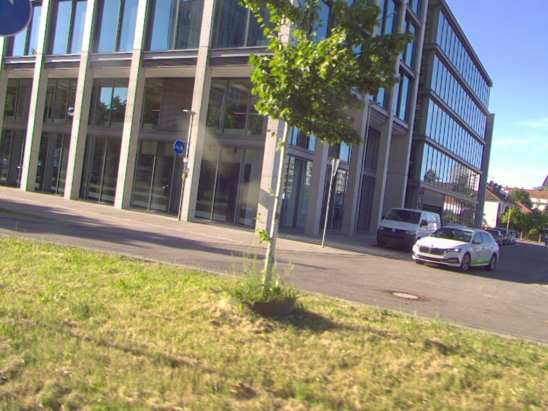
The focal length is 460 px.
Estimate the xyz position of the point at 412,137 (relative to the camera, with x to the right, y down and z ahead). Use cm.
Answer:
(1087, -511, 3488)

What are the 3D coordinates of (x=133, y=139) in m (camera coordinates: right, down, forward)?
(-6.77, -3.08, 22.71)

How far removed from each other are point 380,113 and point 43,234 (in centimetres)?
2046

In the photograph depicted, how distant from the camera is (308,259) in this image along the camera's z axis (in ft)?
43.1

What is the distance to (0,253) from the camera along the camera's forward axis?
7.42 metres

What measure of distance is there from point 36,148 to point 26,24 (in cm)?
2478

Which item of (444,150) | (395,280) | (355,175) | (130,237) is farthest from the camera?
(444,150)

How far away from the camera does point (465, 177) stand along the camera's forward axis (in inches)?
1858

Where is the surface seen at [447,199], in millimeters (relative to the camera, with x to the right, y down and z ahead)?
(16393, -549, 42095)

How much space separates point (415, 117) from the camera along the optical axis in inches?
1237

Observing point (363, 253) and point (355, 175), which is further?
point (355, 175)

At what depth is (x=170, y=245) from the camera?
12.2m

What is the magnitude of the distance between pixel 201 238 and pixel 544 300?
10.0 meters

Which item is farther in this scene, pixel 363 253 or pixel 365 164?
pixel 365 164

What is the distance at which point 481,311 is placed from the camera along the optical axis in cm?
774

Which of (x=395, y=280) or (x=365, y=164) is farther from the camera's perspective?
(x=365, y=164)

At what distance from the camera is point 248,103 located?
2153cm

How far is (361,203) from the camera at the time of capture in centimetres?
3026

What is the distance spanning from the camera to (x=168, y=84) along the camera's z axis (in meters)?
24.0

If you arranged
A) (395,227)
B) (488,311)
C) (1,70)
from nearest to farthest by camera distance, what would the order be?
(488,311), (395,227), (1,70)

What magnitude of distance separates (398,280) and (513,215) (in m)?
73.4

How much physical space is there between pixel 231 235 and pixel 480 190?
4757 cm

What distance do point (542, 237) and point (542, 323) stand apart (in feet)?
240
